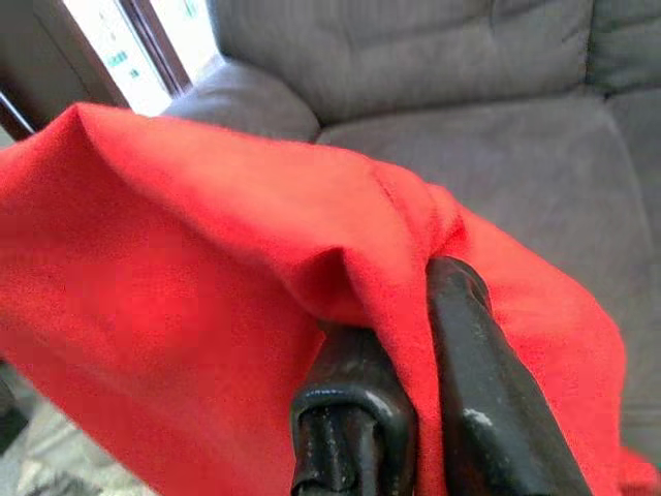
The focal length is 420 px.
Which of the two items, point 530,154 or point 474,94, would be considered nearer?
point 530,154

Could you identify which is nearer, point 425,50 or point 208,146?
point 208,146

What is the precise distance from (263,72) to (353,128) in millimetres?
209

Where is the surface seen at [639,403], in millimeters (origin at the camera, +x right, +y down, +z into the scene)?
(254, 129, 336)

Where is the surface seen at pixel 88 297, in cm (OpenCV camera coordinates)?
(-6.1, 1.3, 10.6)

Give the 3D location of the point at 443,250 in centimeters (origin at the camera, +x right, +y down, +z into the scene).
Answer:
(2.7, 0.1, 9.8)

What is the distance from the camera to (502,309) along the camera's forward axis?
0.099 meters

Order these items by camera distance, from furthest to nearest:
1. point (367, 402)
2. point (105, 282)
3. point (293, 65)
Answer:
1. point (293, 65)
2. point (105, 282)
3. point (367, 402)

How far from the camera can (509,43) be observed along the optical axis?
25.27 inches

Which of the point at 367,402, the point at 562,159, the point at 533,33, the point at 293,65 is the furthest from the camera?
the point at 293,65

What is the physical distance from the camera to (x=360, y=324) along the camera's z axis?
0.063 m

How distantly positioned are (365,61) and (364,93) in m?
0.053

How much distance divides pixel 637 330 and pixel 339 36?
617 mm

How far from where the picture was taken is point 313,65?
74.8 centimetres

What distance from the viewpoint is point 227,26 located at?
0.782 metres

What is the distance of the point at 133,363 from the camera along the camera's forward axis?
107 millimetres

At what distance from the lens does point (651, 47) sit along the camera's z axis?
59.0 centimetres

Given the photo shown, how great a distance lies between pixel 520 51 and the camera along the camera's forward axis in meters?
0.641

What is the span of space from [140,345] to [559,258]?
0.411m

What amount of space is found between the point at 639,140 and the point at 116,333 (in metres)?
0.627

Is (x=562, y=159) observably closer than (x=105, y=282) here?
No

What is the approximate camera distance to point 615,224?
42.3 cm
